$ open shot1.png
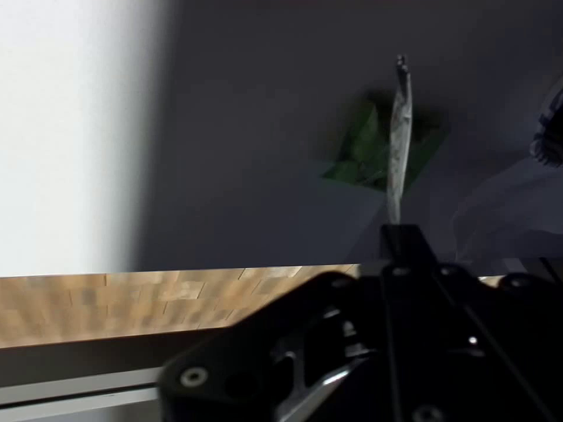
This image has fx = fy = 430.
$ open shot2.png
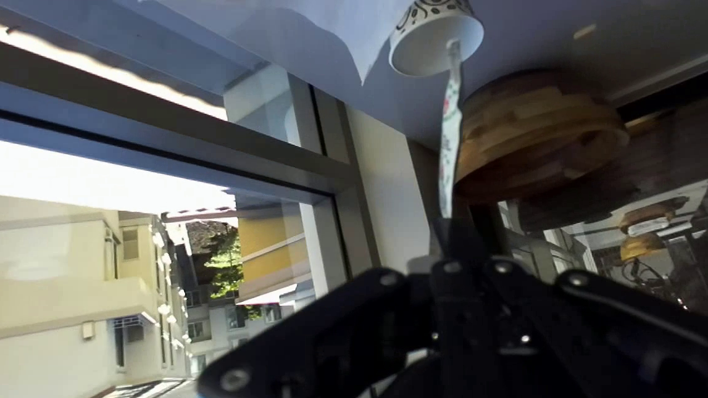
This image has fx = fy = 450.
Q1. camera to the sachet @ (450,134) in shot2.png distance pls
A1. It's about 15.4 cm away.

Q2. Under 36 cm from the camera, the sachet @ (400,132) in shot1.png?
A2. Yes

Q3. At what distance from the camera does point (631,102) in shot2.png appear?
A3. 92.6 cm from the camera.

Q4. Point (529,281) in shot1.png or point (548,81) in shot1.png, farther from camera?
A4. Point (548,81) in shot1.png is farther.

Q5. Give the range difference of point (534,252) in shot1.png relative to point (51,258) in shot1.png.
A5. About 21.7 cm further away.

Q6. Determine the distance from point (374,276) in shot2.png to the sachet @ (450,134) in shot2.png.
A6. Roughly 6.1 cm.

